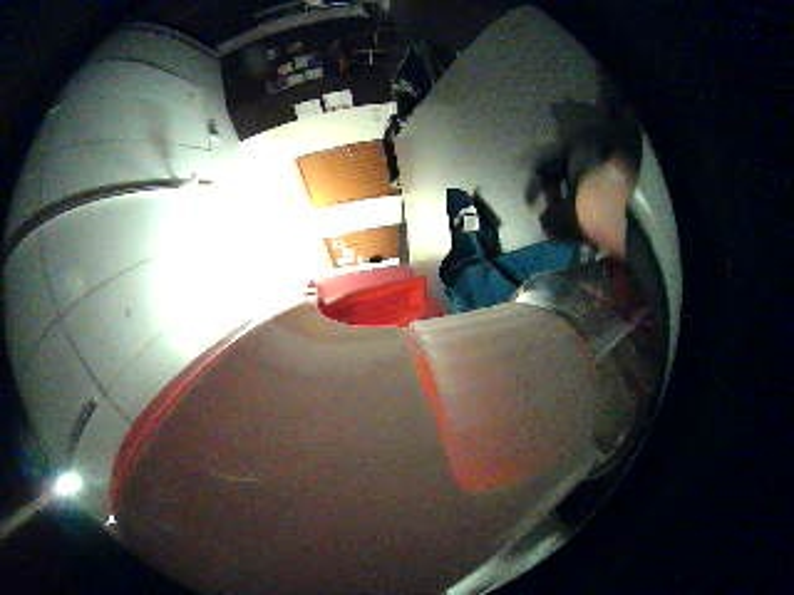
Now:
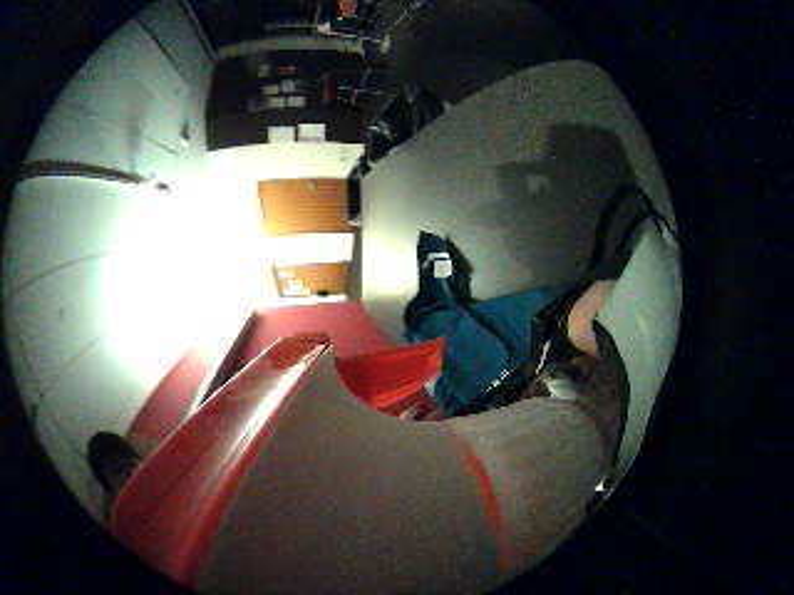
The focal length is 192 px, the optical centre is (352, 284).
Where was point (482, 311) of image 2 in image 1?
[507, 263]
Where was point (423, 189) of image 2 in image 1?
[447, 146]
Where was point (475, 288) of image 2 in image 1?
[503, 241]
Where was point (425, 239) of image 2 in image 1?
[454, 196]
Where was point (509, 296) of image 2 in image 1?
[530, 248]
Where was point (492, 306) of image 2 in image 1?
[515, 258]
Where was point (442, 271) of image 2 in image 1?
[470, 226]
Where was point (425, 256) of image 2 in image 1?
[456, 213]
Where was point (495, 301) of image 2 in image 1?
[517, 253]
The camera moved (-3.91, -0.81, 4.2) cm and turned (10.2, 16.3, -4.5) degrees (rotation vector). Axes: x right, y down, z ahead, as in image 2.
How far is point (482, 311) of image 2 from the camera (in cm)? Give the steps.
Match in image 1: (507, 263)
Lens distortion: too large to triangulate
Depth by eye ≈ 26.9 cm
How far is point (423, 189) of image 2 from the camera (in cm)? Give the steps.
Match in image 1: (447, 146)
Lens distortion: too large to triangulate
Depth by eye ≈ 40.0 cm
